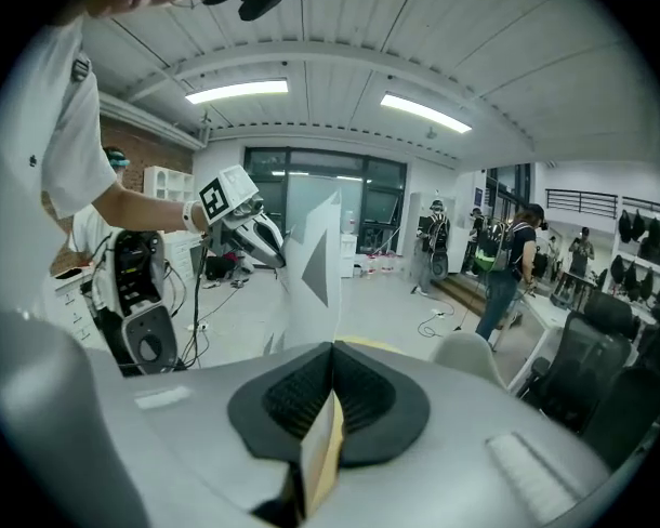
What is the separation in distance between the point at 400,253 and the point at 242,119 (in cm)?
419.7

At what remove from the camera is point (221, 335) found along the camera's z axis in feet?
4.668

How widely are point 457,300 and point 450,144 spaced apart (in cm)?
294.9

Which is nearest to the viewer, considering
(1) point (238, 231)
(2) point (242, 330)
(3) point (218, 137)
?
(1) point (238, 231)

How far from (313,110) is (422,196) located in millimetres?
2449

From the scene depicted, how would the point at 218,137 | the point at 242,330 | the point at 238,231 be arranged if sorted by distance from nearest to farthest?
the point at 238,231 < the point at 242,330 < the point at 218,137

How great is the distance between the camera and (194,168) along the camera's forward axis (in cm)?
255.9

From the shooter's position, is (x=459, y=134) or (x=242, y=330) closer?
(x=242, y=330)

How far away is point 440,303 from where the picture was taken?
2368 mm

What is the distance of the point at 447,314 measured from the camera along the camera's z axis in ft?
6.775

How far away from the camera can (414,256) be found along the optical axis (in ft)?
9.946

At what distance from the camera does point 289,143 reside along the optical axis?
111.43 inches

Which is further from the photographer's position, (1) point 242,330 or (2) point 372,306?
(2) point 372,306

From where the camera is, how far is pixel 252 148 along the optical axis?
291.4 centimetres

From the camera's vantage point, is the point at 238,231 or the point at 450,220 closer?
the point at 238,231

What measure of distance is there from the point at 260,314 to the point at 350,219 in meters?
2.176

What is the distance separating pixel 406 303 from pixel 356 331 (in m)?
1.088

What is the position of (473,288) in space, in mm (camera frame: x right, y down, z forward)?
(2729, 477, 2505)

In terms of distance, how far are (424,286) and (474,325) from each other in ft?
3.574

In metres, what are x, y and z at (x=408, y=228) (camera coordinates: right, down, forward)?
(1.660, -0.743, 3.219)

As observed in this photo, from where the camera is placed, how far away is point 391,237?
3678mm

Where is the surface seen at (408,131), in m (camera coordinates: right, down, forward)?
(1.389, -2.366, 2.260)

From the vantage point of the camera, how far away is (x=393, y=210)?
3567 millimetres
